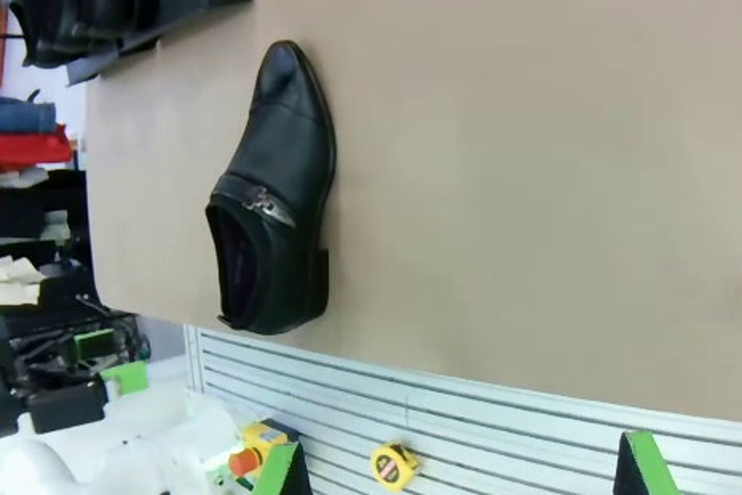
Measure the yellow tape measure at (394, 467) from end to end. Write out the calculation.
Actual size ≈ 5.8 cm
Opposite edges: (376, 449), (408, 481)
Size in the image = √((408 − 376)² + (481 − 449)²) = 45 px
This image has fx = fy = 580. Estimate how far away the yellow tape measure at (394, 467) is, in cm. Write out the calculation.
Depth = focal length × actual size ÷ size in the image = 580 × 5.8 ÷ 45 = 74.8 cm
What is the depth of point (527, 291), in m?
0.432
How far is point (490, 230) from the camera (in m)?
0.441
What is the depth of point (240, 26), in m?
0.575
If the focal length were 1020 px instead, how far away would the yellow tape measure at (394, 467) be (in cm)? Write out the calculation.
Depth = focal length × actual size ÷ size in the image = 1020 × 5.8 ÷ 45 = 131.5 cm
